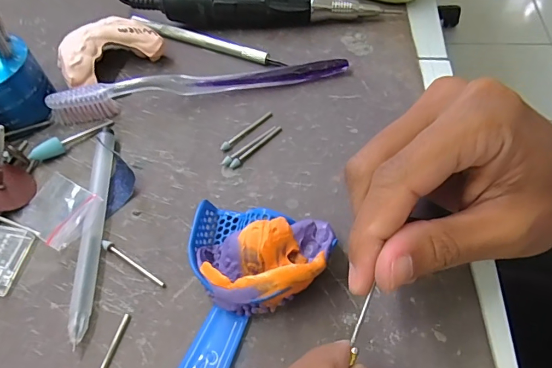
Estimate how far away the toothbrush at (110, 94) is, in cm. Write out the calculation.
Edge pixels: (51, 111), (348, 61)
Real size parallel to the image plane ≈ 19.3 cm
Size in the image = √((348 - 51)² + (111 - 61)²) = 301 px
Focal length ≈ 420 px
Distance = focal length · real size / size in the image = 420 · 19.3 / 301 = 26.9 cm
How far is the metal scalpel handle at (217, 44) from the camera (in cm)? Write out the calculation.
Edge pixels: (132, 19), (279, 61)
Real size parallel to the image plane ≈ 11.0 cm
Size in the image = √((279 - 132)² + (61 - 19)²) = 153 px
Distance = focal length · real size / size in the image = 420 · 11.0 / 153 = 30.2 cm
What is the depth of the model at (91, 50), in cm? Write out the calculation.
Edge pixels: (60, 72), (159, 36)
Real size parallel to the image plane ≈ 7.0 cm
Size in the image = √((159 - 60)² + (72 - 36)²) = 105 px
Distance = focal length · real size / size in the image = 420 · 7.0 / 105 = 28.0 cm
